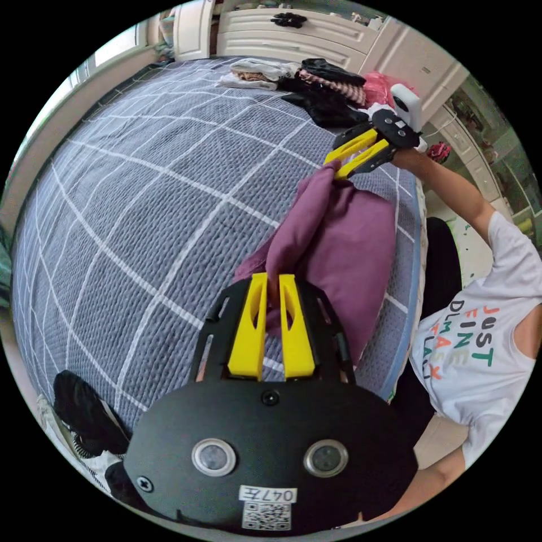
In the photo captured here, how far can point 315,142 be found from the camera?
305 millimetres

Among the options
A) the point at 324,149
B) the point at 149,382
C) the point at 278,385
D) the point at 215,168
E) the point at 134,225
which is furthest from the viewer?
the point at 324,149

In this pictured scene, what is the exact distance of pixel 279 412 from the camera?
42 millimetres

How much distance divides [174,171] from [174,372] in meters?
0.344

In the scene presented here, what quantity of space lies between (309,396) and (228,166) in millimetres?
337

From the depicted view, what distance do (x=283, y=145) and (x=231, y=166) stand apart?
0.136 m

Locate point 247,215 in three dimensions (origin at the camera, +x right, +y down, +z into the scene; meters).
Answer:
(-0.042, -0.093, 0.237)

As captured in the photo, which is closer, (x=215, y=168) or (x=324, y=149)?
(x=215, y=168)

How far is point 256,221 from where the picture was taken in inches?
9.37

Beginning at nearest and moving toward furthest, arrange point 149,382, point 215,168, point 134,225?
point 149,382, point 134,225, point 215,168

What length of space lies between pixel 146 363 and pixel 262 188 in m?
0.337

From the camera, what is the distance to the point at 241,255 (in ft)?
0.728

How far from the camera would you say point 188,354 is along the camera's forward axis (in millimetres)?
182

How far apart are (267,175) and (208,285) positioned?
221 mm

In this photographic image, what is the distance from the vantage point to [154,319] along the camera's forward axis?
0.594 feet

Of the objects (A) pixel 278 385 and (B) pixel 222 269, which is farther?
(B) pixel 222 269

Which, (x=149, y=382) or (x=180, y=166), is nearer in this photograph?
(x=149, y=382)

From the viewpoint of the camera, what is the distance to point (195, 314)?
0.196m

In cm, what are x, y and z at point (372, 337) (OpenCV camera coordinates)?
(16.7, 10.6, 22.6)

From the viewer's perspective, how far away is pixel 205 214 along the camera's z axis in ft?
0.744

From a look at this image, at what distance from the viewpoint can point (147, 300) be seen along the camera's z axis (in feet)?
0.604

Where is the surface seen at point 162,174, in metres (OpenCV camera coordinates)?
(-0.215, -0.196, 0.225)

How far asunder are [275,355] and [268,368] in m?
0.021
